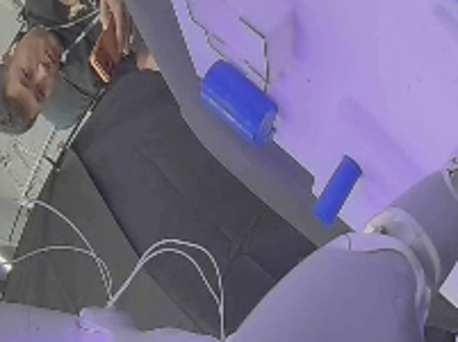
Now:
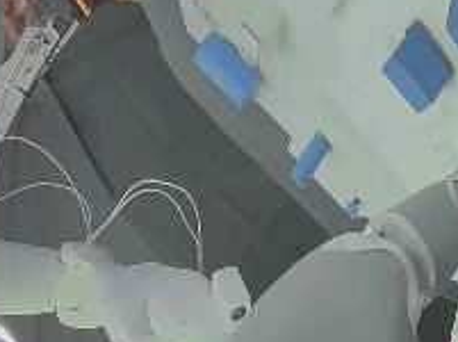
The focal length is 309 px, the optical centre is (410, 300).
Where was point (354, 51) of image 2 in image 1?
[388, 16]
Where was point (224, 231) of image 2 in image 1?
[251, 289]
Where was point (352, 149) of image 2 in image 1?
[387, 168]
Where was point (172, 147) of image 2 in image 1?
[200, 210]
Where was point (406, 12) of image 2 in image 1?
out of view
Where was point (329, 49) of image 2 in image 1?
[353, 29]
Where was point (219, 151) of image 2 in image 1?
[248, 212]
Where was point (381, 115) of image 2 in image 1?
[429, 107]
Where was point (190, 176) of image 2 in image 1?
[219, 239]
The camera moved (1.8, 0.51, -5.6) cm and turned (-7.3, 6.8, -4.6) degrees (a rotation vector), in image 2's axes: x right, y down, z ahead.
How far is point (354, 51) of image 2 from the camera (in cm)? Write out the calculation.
Match in image 1: (388, 16)
Lens distortion: too large to triangulate
Estimated depth ≈ 14.5 cm
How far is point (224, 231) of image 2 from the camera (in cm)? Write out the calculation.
Match in image 1: (251, 289)
Lens distortion: too large to triangulate
Estimated depth ≈ 111.2 cm
